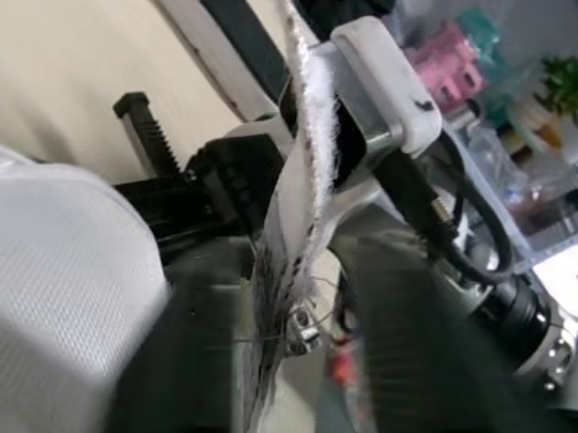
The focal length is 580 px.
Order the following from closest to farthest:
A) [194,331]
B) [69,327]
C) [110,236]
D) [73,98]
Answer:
[194,331]
[69,327]
[110,236]
[73,98]

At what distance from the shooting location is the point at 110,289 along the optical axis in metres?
0.13

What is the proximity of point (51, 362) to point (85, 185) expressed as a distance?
0.240ft

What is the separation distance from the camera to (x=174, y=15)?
14.88 inches

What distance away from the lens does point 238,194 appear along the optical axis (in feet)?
0.66

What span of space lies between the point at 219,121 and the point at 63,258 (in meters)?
0.26

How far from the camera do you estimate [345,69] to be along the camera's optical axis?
0.19 metres

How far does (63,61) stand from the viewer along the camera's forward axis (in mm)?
264

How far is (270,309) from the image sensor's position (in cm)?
8.9

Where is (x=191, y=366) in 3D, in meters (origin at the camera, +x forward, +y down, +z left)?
(0.065, 0.017, 0.011)

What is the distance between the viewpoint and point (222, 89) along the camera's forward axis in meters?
0.39

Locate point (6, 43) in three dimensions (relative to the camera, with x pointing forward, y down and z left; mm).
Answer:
(237, -74, 121)

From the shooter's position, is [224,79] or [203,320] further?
[224,79]

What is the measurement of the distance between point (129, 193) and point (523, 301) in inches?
7.77

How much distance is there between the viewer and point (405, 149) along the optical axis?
7.30 inches

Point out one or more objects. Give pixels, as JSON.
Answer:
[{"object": "strap", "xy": [285, 197]}]

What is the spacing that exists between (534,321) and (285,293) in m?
0.24

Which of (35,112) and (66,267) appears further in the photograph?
(35,112)
